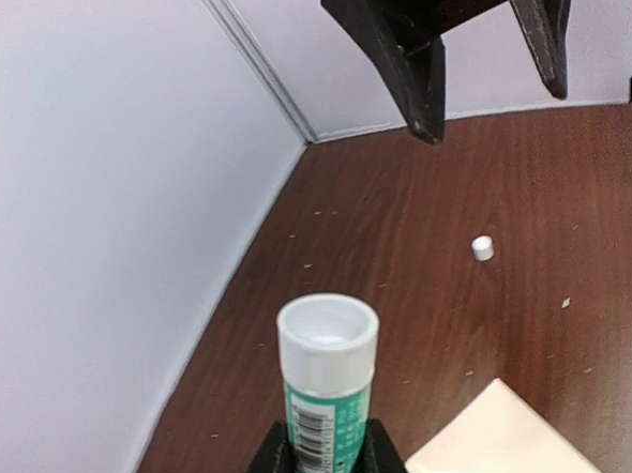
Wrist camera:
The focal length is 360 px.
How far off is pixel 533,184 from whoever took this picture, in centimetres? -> 43.3 centimetres.
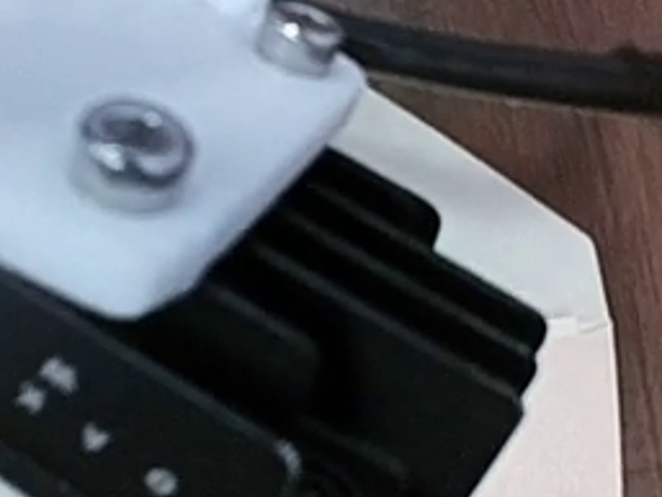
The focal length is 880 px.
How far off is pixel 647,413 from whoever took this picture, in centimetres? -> 14.8 centimetres.
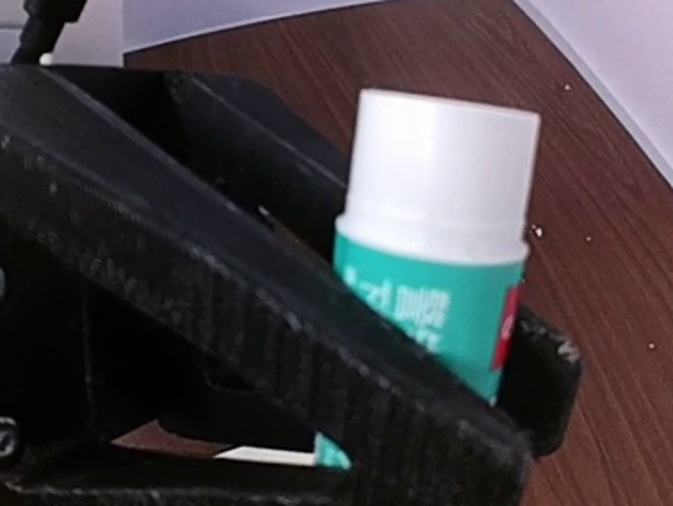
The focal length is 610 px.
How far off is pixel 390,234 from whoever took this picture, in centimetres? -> 5.4 centimetres.
